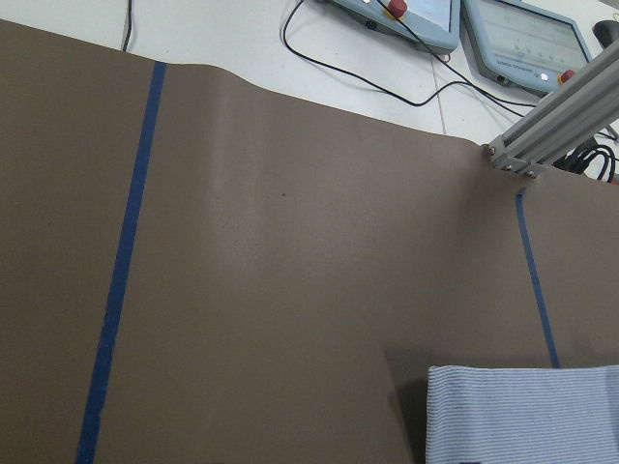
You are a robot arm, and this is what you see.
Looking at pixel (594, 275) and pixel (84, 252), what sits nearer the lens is pixel (84, 252).
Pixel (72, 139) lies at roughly 347mm from the camera.
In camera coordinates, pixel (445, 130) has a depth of 689mm.
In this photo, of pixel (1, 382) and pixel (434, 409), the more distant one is pixel (434, 409).
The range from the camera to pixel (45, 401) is 271mm.
